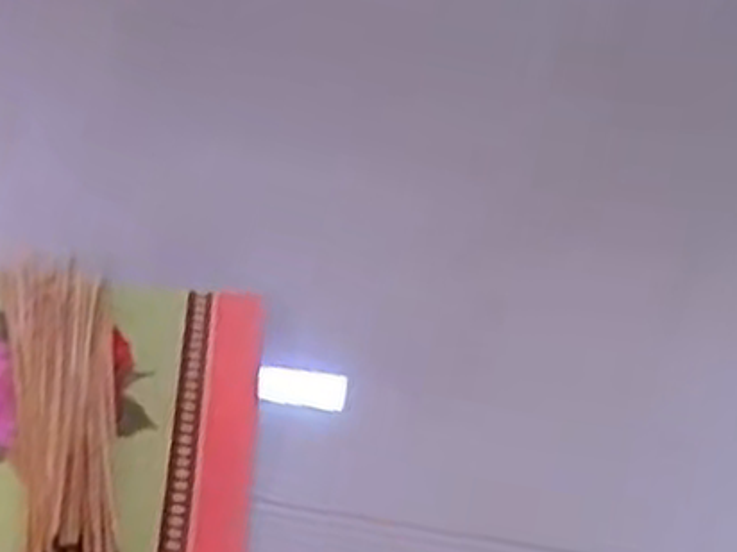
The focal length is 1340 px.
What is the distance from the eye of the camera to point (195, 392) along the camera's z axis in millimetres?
994

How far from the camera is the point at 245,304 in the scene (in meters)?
1.077

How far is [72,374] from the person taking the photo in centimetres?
96.6

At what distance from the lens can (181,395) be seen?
3.256 ft

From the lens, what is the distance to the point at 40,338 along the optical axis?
1.004 m

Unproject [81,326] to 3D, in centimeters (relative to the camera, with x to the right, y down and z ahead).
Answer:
(-22.1, 3.8, 101.7)

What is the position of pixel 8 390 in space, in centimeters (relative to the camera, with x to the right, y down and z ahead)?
(-27.2, 8.6, 99.0)

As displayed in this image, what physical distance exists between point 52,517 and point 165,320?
224 millimetres

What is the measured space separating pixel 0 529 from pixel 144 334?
199 millimetres

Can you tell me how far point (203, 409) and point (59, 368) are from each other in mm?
111

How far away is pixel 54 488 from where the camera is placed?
0.892m

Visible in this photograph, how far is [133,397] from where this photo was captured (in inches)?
39.78

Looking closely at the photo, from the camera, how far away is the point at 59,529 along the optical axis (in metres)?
0.850

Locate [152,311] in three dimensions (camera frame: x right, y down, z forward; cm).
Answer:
(-17.0, 2.8, 104.6)

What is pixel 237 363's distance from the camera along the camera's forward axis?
1.039m
